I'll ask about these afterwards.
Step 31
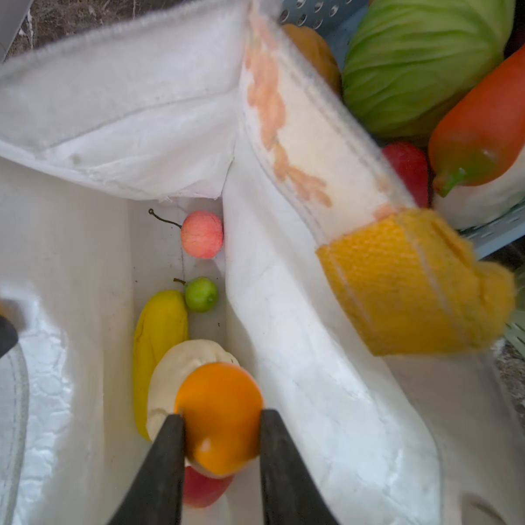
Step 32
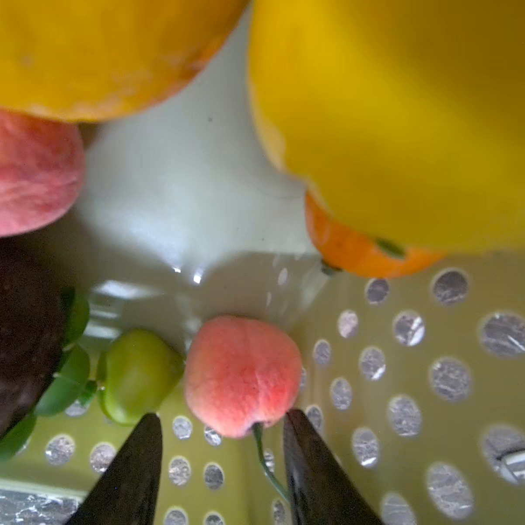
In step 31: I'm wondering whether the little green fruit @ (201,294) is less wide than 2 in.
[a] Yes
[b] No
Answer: [a]
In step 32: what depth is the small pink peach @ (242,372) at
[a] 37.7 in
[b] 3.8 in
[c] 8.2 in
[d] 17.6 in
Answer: [b]
